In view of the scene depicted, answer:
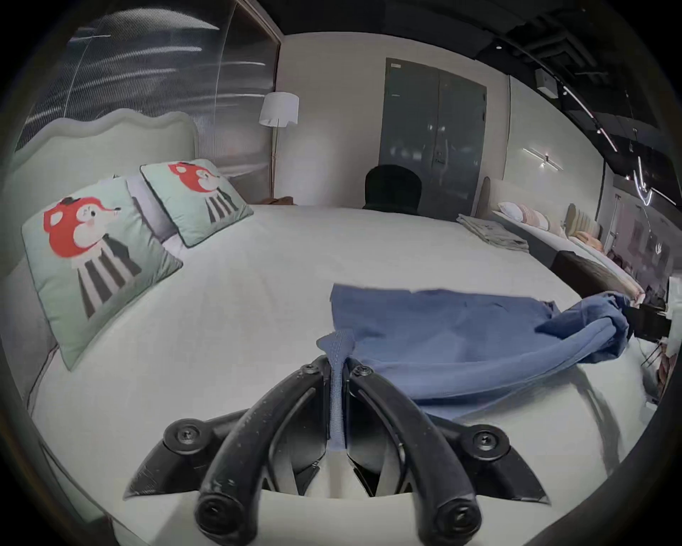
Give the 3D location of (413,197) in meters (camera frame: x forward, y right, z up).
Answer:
(1.538, 0.601, 0.627)

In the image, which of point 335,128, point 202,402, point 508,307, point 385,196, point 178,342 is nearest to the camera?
point 202,402

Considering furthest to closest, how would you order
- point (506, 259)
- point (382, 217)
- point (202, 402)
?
point (382, 217), point (506, 259), point (202, 402)

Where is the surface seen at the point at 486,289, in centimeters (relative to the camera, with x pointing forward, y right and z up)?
(42.8, 36.7, -4.3)

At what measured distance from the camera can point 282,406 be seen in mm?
62

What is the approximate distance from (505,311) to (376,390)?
399mm

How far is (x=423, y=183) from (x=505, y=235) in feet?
5.99

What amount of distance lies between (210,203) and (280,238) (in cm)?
33.3

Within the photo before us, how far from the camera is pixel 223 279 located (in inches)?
15.87

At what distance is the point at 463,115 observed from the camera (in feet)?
5.85

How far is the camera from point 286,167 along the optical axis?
7.331ft

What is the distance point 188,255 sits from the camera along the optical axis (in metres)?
0.49

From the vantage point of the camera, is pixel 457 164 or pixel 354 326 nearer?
pixel 354 326

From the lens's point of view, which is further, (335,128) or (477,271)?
(335,128)

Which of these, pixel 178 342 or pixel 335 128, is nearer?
pixel 178 342

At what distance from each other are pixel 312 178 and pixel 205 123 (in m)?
1.48

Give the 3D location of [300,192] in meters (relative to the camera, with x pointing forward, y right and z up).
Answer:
(2.394, -0.523, 1.016)

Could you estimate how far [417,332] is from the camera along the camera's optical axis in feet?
0.92

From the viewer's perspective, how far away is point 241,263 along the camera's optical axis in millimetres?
465

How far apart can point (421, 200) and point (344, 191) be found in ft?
3.37

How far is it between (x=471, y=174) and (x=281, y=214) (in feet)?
8.73

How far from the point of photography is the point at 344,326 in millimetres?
303

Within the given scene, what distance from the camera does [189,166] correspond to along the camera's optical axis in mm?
581
